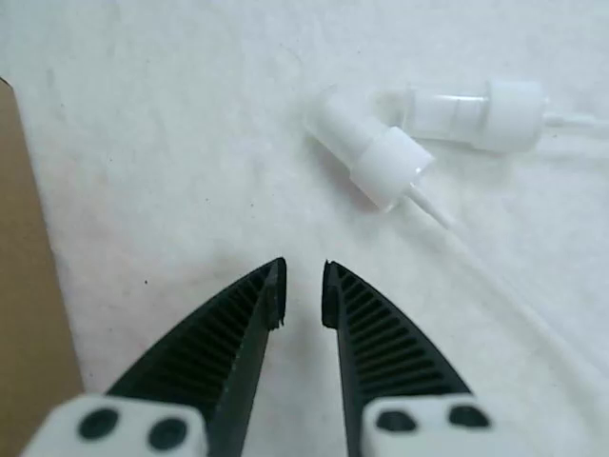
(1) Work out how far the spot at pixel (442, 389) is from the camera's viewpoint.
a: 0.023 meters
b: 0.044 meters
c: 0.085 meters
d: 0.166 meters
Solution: c
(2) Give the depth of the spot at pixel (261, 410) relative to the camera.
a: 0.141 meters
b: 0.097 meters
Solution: a
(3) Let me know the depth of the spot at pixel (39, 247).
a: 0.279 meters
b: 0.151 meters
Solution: b
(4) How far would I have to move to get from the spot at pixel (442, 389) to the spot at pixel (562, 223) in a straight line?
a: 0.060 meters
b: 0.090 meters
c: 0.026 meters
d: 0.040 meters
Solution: b
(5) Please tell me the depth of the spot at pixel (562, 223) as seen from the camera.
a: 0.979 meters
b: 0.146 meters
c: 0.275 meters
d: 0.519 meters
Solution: b
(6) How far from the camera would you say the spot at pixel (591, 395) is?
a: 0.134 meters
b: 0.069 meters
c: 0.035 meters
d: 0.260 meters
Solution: a
